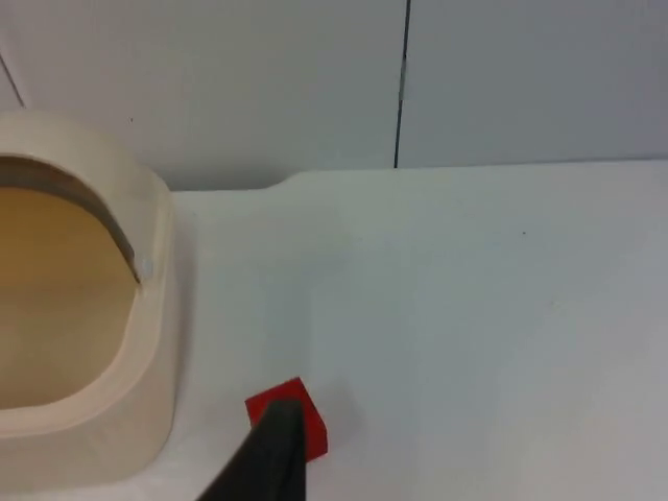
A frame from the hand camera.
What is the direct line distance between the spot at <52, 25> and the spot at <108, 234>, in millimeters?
290

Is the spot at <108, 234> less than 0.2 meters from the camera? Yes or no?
no

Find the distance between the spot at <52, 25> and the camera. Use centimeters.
60

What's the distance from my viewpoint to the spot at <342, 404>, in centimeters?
55

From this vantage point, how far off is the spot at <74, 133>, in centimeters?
42

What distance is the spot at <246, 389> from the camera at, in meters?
0.56

